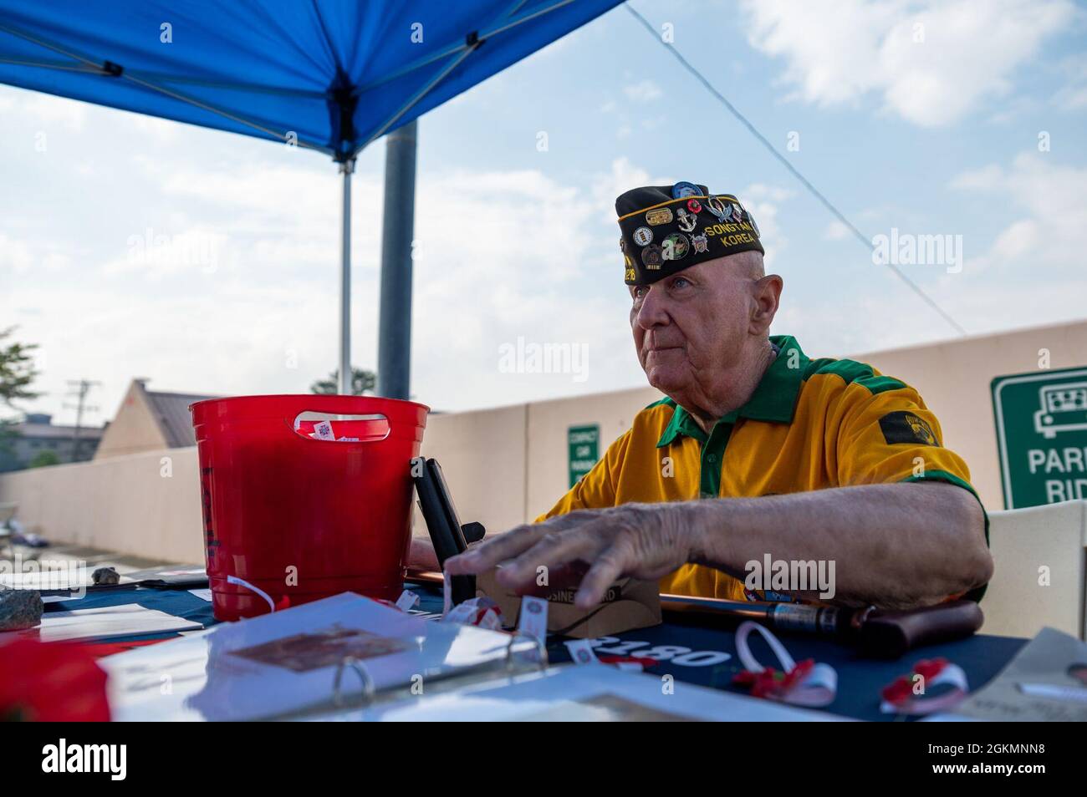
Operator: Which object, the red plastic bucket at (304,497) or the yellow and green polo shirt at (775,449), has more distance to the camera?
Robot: The yellow and green polo shirt.
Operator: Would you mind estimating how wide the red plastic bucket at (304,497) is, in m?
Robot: 0.263 meters.
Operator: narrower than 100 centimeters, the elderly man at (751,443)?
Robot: Yep.
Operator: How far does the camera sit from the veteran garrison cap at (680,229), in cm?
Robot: 163.0 centimeters.
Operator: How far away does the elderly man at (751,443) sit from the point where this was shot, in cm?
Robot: 166.6 centimeters.
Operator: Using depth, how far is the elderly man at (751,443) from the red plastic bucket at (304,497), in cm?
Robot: 75.9 centimeters.
